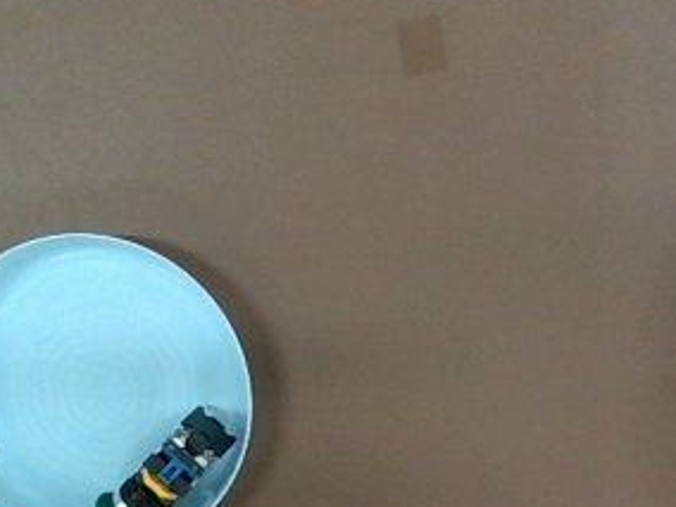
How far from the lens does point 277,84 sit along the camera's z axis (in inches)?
20.72

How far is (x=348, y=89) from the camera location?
518mm

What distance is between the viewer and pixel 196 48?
0.534 metres

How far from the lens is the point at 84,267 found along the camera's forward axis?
55.4cm

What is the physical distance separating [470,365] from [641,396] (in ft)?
0.324

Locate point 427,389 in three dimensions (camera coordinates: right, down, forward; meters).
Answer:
(0.052, 0.078, 0.522)

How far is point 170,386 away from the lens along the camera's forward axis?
550 millimetres

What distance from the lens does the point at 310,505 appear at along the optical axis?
1.780 feet

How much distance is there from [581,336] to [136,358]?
255mm

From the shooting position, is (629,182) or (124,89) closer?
(629,182)

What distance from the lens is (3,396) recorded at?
572 millimetres

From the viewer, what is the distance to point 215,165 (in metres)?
0.538

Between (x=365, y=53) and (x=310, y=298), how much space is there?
0.139m

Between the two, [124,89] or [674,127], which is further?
[124,89]

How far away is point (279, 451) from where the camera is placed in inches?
21.40

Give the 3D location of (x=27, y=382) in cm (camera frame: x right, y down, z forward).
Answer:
(-17.8, 7.6, 56.8)

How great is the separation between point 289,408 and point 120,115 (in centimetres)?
18.9

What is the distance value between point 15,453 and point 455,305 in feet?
0.904

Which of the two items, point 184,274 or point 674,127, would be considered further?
point 184,274

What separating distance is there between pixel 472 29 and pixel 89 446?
32.5 cm

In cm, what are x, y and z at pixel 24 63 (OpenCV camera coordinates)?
(-17.0, -10.5, 55.6)
